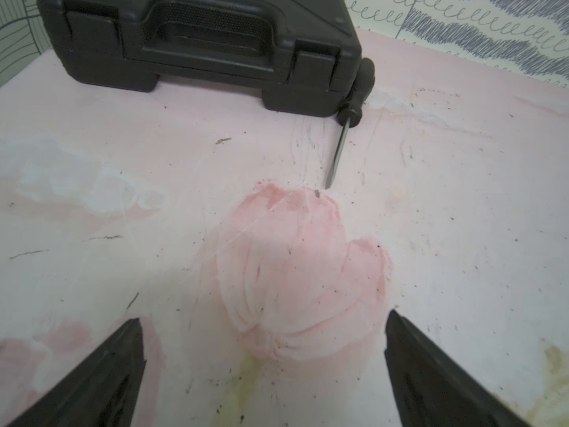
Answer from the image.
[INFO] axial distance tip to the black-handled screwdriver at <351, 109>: 17.1 cm.
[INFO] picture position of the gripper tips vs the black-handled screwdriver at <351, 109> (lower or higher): Lower.
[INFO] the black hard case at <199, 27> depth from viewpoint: 20.7 cm.
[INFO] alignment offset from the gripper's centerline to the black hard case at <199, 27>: 5.1 cm to the left; 9.6 cm up.
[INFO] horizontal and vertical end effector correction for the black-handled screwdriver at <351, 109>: 7.5 cm to the right; 3.7 cm up.
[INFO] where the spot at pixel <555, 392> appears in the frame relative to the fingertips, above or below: Below.
